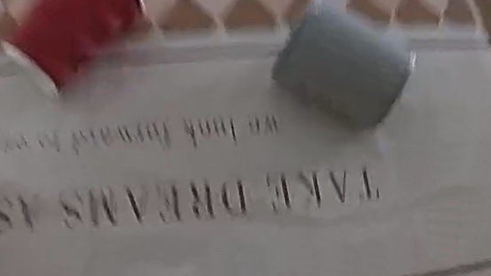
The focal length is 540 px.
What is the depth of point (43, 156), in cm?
45.4
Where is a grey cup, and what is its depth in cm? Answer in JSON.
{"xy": [348, 66], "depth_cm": 43.1}
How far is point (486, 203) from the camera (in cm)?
46.7
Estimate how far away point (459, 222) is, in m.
0.46
